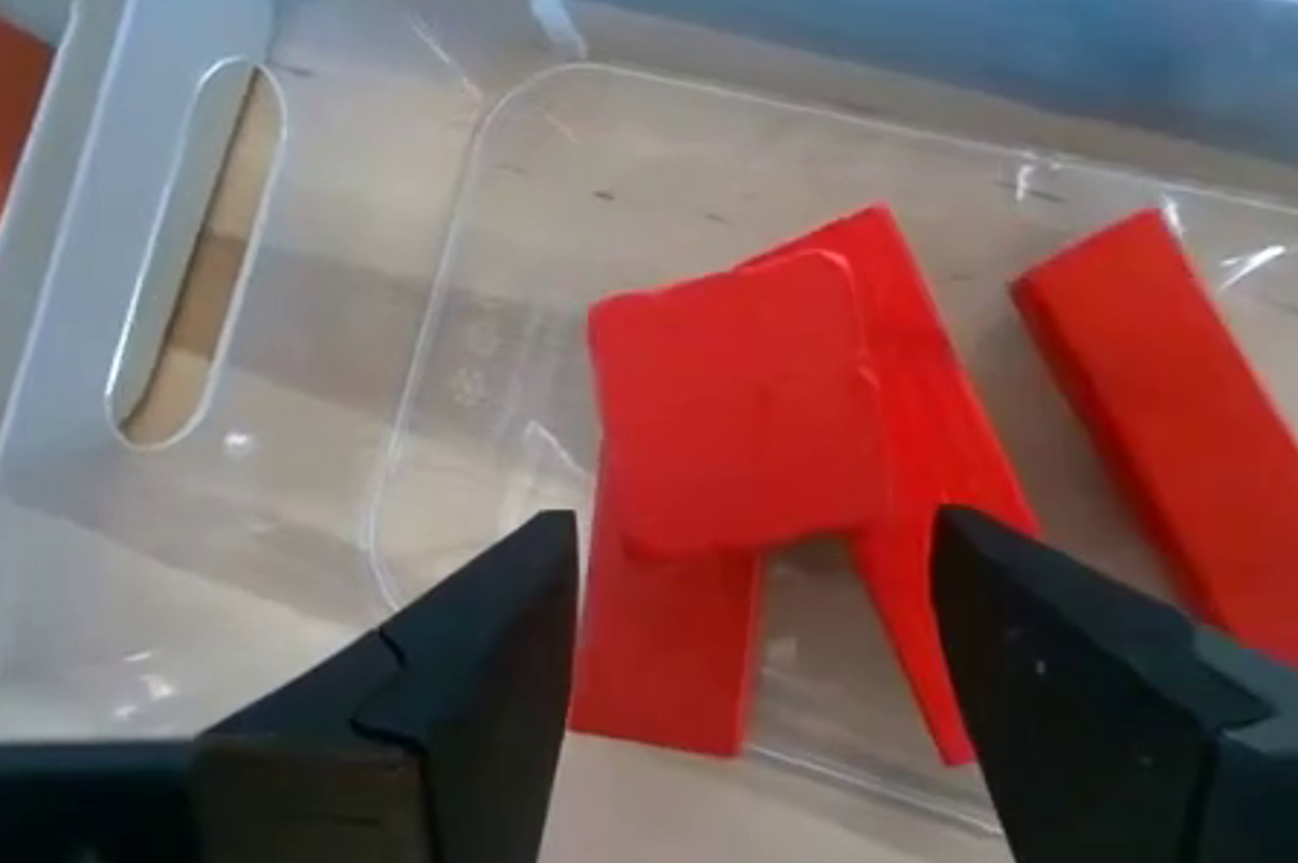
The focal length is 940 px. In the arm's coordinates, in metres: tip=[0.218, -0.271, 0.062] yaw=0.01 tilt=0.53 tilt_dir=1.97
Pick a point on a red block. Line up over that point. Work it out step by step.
Red block: pixel (1200, 453)
Spot straight below the gripper: (782, 540)
Offset right in the image ≈ 0.064 m
Offset up in the image ≈ 0.013 m
Image right, in the arm's axes = (cos(yaw), sin(yaw)) = (cos(0.01), sin(0.01)) = (1.000, 0.010)
Image up, in the arm's axes = (-sin(yaw), cos(yaw)) = (-0.010, 1.000)
Move = offset right · image right + offset up · image up = 0.064 · (1.000, 0.010) + 0.013 · (-0.010, 1.000) = (0.064, 0.014) m
Goal = tip + move = (0.218, -0.271) + (0.064, 0.014) = (0.282, -0.257) m
Distance to move = √(0.064² + 0.014²) = 0.066 m
Lined up before the move (within 0.02 m)? 0.066 ≥ 0.02, so no
